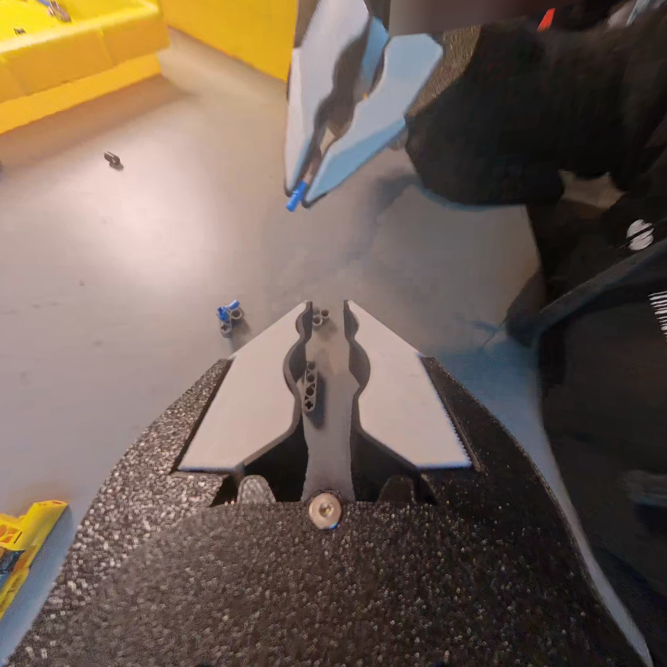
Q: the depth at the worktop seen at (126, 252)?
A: I'd estimate 20.0 centimeters.
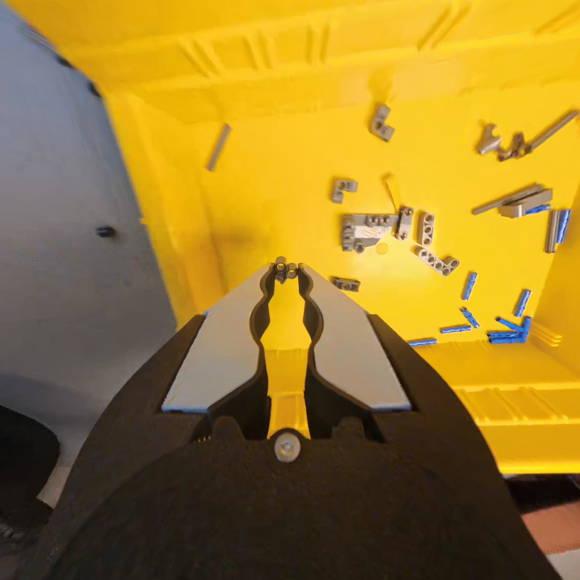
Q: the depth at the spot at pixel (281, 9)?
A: I'd estimate 7.7 centimeters.
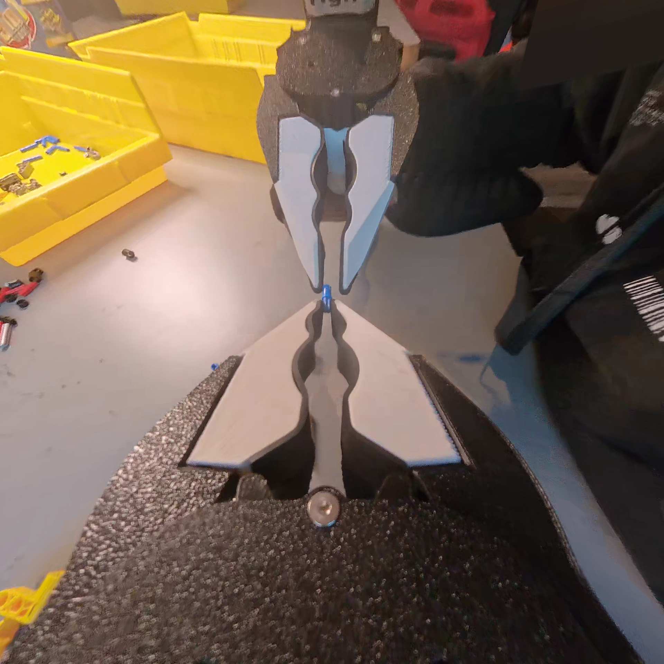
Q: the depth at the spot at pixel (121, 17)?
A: I'd estimate 64.6 centimeters.
